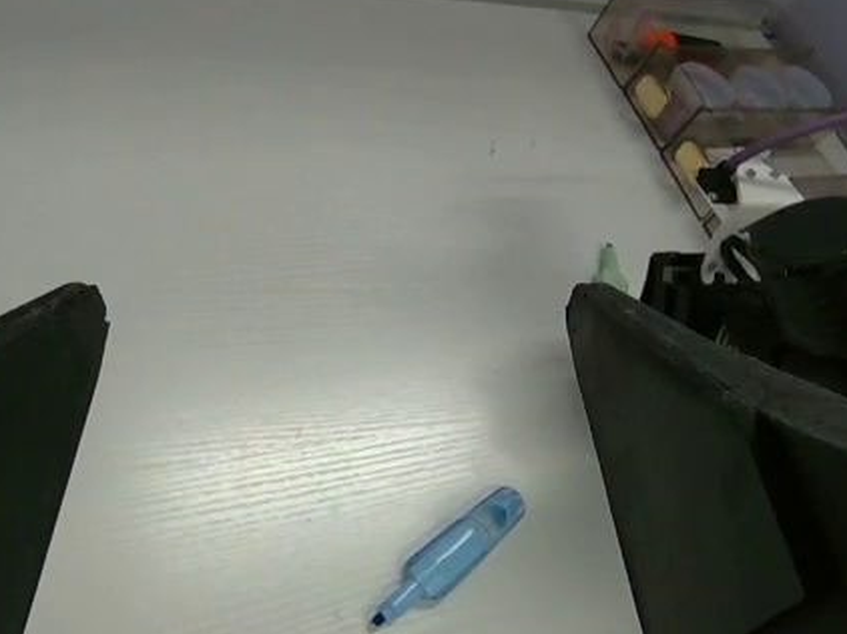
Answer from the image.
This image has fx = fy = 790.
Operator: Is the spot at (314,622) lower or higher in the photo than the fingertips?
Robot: lower
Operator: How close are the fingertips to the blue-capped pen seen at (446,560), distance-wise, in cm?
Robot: 33.1
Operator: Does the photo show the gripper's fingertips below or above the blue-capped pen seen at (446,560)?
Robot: above
